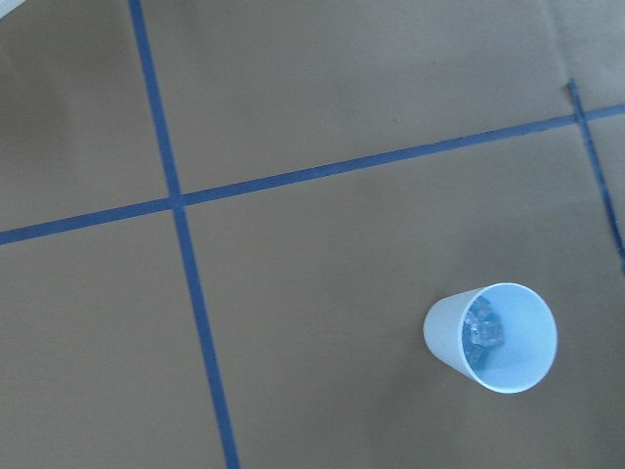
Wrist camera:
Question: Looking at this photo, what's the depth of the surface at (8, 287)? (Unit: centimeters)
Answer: about 34.2 centimeters

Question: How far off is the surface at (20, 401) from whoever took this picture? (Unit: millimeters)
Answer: about 334 millimeters

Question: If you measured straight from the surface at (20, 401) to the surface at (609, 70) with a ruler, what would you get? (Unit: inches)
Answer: about 24.4 inches

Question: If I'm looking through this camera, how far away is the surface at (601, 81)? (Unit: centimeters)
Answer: about 46.9 centimeters

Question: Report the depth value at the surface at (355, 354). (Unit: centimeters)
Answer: about 38.5 centimeters

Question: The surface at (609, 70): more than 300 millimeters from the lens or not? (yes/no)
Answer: yes

